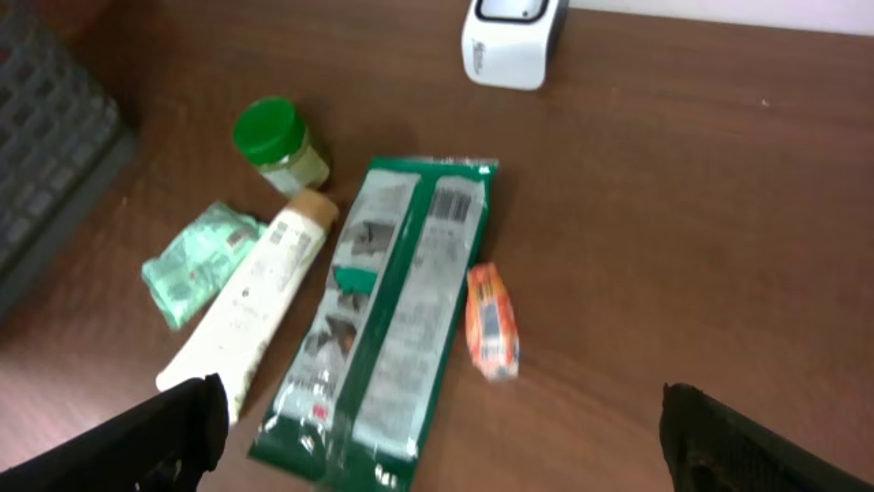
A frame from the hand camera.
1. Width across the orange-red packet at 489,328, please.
34 mm.
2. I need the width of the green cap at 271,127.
64 mm.
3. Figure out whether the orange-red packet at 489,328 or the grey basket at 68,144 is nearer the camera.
The orange-red packet.
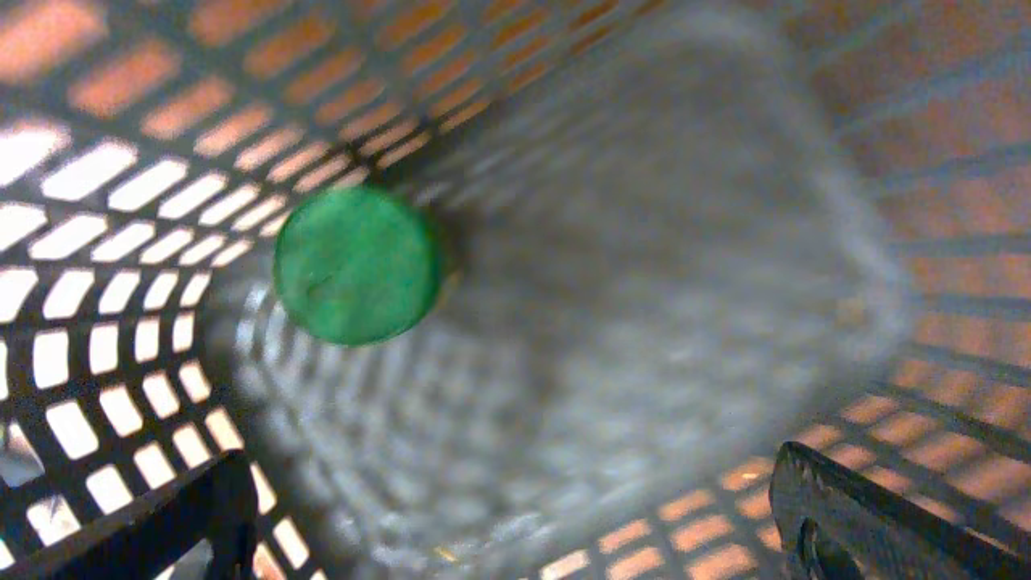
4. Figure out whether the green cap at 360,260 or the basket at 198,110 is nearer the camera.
The basket.
